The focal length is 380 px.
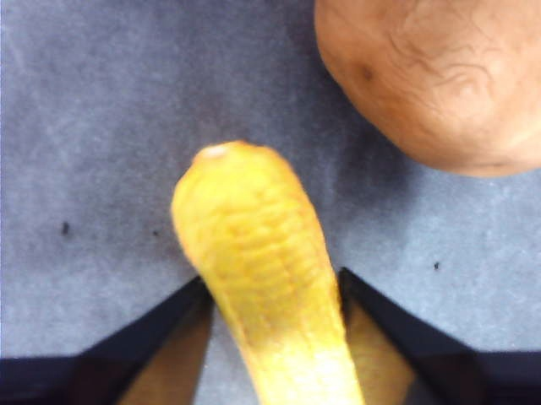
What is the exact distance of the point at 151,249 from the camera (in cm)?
13.8

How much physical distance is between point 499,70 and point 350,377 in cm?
9.6

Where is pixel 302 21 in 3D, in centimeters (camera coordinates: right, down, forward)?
(0.9, -6.7, 14.2)

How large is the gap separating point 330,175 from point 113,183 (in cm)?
8.0

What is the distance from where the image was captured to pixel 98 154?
5.13 inches

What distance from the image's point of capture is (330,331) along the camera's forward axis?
4.50 inches

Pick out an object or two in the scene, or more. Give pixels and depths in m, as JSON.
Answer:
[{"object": "yellow vegetable", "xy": [263, 270], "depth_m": 0.106}]

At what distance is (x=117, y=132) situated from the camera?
0.131 metres

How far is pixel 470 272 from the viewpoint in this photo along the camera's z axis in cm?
17.5

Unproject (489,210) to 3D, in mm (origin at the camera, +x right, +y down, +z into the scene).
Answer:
(95, 3, 173)

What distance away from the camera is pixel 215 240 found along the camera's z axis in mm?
106

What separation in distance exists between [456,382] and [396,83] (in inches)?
2.98

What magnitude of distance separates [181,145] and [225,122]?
0.018m

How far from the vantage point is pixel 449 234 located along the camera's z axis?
0.556 feet

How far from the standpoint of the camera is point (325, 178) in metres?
0.152

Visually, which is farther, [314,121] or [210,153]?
[314,121]
